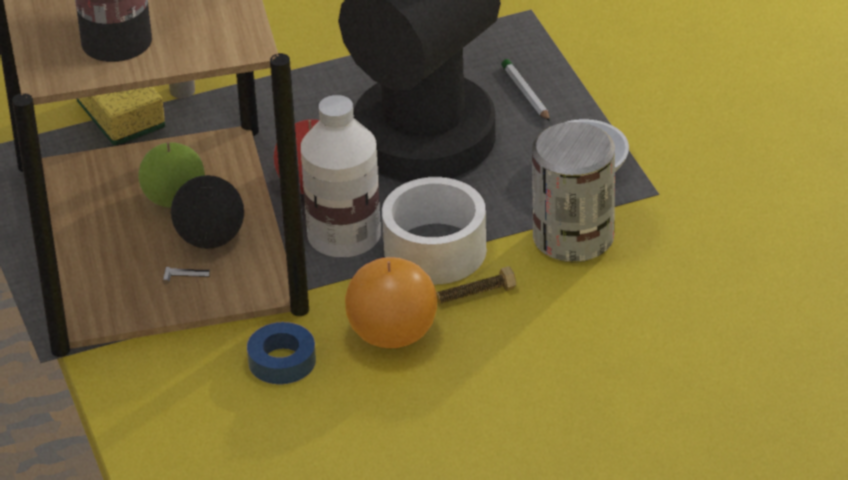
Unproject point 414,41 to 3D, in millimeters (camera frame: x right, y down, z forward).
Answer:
(-9, -178, 2694)

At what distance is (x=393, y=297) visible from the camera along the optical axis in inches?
101.84

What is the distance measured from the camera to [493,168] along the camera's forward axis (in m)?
2.819

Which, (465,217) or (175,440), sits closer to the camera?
(175,440)

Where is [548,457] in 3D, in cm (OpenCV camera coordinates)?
(10.5, 18.3, 252.7)

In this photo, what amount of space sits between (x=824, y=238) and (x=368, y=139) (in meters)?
0.426

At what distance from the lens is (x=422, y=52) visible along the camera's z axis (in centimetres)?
269.5

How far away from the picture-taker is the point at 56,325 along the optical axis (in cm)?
261.6

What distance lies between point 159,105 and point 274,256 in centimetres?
23.2

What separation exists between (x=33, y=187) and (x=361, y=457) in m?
0.357

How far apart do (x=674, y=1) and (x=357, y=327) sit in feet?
1.965

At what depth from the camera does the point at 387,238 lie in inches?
106.18

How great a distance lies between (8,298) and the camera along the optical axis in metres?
3.689

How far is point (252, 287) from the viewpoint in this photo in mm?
2690

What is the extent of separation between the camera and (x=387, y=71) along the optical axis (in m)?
2.743
